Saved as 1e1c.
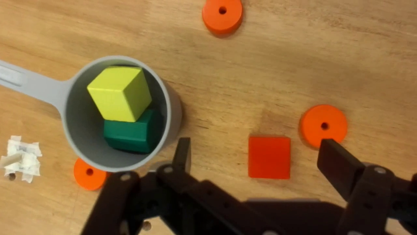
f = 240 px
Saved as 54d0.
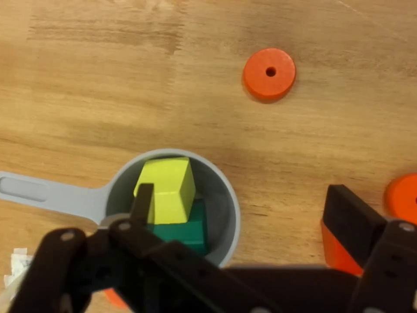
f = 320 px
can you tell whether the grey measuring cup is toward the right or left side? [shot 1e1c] left
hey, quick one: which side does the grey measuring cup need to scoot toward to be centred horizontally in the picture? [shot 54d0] right
